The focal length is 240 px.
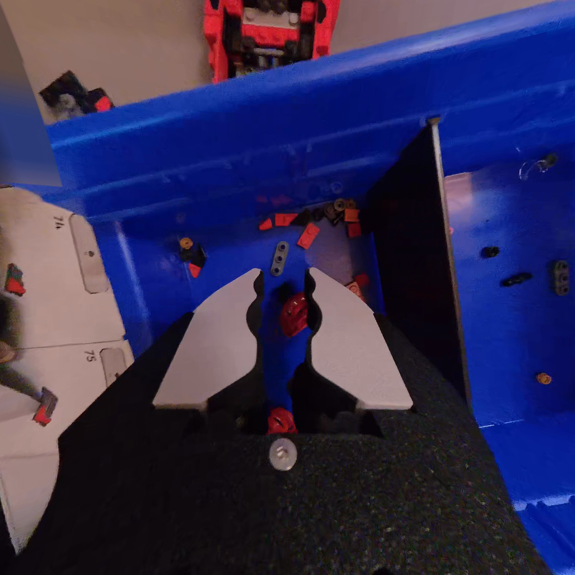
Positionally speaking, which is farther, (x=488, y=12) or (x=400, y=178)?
(x=488, y=12)

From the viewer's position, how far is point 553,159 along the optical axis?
0.493ft

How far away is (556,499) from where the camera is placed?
13.1cm

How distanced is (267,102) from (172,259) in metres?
0.12

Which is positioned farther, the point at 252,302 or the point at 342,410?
the point at 252,302

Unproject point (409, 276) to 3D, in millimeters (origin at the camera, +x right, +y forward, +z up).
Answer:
(61, 120, 6)

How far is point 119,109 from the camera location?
0.198 ft

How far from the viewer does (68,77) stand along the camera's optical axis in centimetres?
14.1

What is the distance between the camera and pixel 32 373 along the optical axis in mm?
178

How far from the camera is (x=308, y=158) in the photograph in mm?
95

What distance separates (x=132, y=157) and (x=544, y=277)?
0.24 meters

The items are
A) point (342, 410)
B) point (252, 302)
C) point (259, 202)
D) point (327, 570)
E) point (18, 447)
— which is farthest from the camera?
point (18, 447)

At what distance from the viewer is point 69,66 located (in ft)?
0.49

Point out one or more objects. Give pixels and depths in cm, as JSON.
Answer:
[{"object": "half-built red model", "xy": [267, 34], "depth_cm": 13.3}, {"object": "parts bin", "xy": [280, 130], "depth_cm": 7.4}, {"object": "grey three-hole beam", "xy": [279, 258], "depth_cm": 16.2}, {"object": "worktop", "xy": [140, 46], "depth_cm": 14.9}]

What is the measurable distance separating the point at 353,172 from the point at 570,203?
157 millimetres

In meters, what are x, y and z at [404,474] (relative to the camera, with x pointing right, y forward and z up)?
(0.023, 0.047, -0.036)

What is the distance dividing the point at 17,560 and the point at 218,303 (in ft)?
0.24

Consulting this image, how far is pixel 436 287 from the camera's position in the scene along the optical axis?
98 mm
